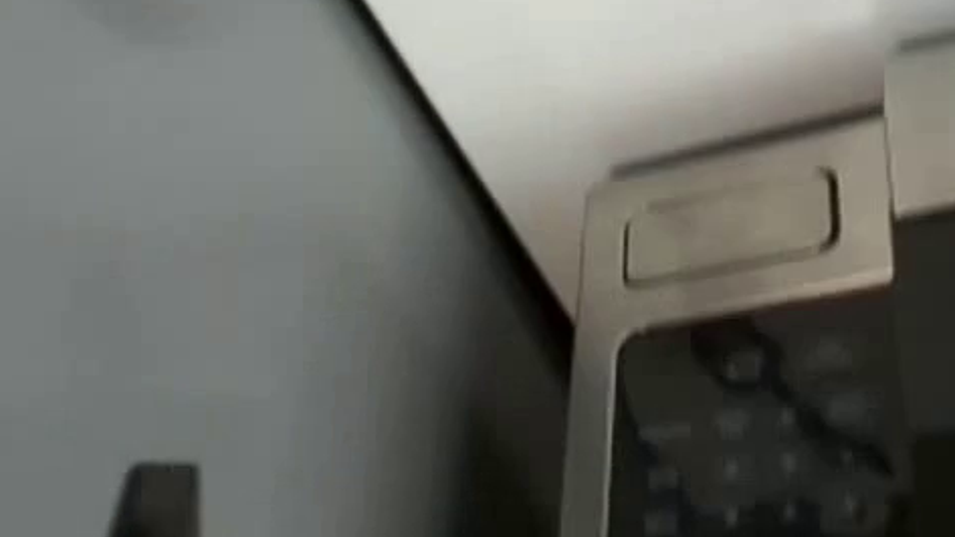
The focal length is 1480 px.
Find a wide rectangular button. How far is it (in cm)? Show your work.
Pixel: (748, 225)
Opposite edges: (624, 253), (835, 207)
Apparent size = sqrt((835 - 624)^2 + (253 - 207)^2) = 216 px
Physical size: about 6.5 cm
Depth = focal length * physical size / apparent size = 1480 * 6.5 / 216 = 44.5 cm
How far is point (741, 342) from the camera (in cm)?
43.6
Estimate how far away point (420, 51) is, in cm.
49.4
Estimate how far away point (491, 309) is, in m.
0.579
